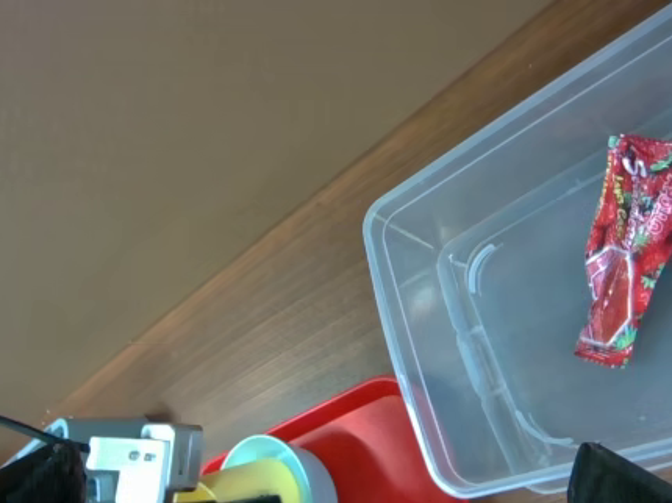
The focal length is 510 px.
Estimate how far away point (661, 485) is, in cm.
7.4
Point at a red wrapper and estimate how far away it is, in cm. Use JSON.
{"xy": [652, 169], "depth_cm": 28.8}
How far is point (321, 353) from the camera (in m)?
0.466
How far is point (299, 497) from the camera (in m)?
0.382
